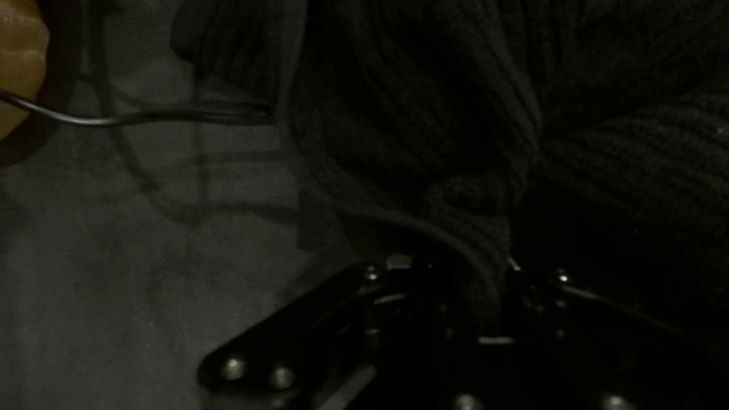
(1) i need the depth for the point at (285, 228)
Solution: 20.3cm
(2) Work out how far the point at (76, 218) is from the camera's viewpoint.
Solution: 24.0cm
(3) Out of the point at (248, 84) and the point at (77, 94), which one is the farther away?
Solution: the point at (77, 94)
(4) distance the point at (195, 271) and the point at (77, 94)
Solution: 11.8cm
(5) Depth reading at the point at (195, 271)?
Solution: 22.0cm
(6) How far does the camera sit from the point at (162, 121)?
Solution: 21.5cm
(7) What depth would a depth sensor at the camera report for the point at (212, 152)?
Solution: 21.0cm
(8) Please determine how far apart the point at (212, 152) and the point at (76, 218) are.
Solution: 10.0cm
